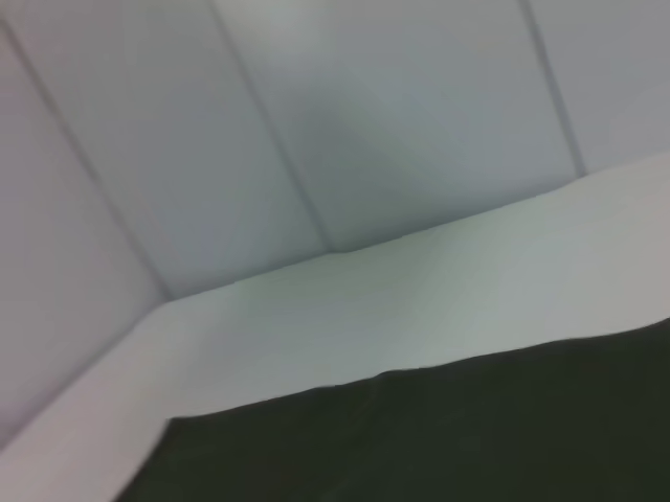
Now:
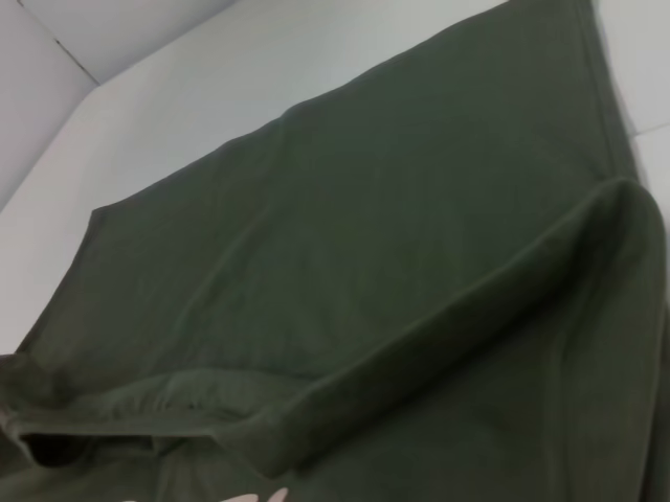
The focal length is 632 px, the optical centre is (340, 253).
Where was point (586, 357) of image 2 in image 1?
out of view
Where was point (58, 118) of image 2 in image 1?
[126, 323]
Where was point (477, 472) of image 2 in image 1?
out of view
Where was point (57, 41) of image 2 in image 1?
[148, 254]
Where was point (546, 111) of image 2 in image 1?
[651, 480]
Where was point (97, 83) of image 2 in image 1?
[172, 297]
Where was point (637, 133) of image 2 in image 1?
out of view
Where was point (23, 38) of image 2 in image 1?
[119, 246]
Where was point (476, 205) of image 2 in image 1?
out of view
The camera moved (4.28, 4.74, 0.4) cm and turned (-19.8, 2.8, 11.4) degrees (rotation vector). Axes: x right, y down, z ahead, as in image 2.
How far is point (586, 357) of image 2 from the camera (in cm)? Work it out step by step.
Same point in image 1: out of view, so can't triangulate
Depth ≈ 25.8 cm
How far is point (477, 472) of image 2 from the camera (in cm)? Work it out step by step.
Same point in image 1: out of view, so can't triangulate
Depth ≈ 25.1 cm
